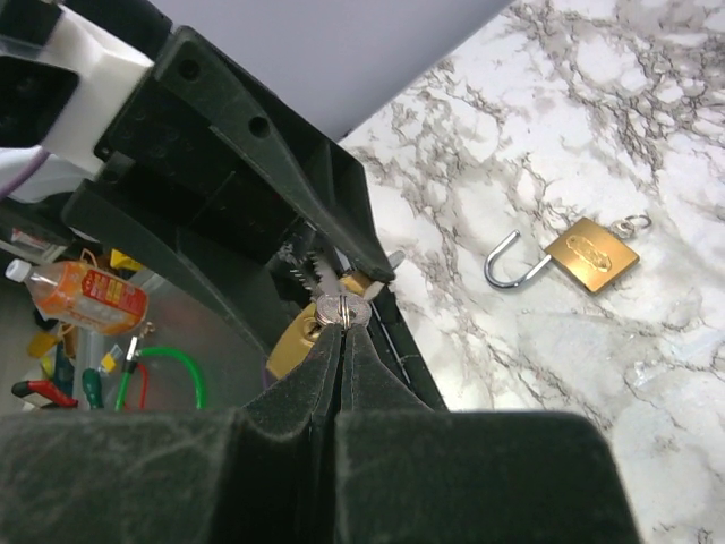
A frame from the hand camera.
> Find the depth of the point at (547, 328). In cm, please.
41.7
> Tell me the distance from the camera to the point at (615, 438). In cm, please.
35.2
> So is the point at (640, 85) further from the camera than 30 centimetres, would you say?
Yes.
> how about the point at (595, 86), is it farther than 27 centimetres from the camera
Yes.
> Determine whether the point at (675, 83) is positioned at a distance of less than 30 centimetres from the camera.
No.
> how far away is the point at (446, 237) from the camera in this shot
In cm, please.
52.2
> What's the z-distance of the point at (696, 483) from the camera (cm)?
31.5
